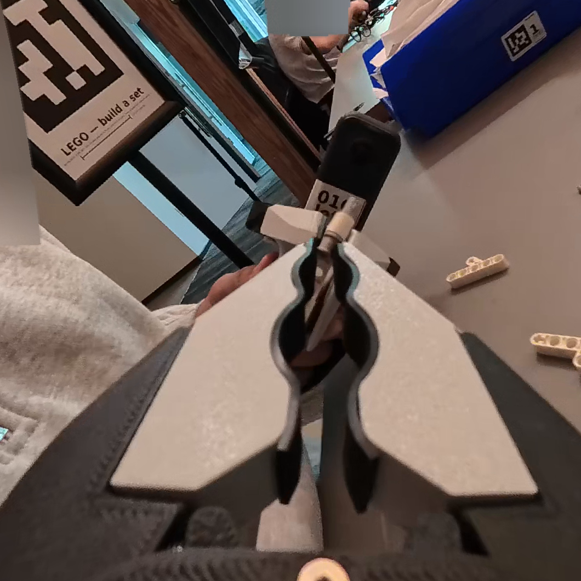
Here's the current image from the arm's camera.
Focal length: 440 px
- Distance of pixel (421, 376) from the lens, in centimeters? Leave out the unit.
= 8.1
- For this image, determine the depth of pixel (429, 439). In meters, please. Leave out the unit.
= 0.070
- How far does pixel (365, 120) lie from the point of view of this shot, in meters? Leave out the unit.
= 0.283
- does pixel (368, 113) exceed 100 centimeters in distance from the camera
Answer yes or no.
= no
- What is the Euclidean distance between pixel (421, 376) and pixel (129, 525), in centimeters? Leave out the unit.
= 5.3
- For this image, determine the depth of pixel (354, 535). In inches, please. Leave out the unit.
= 8.5
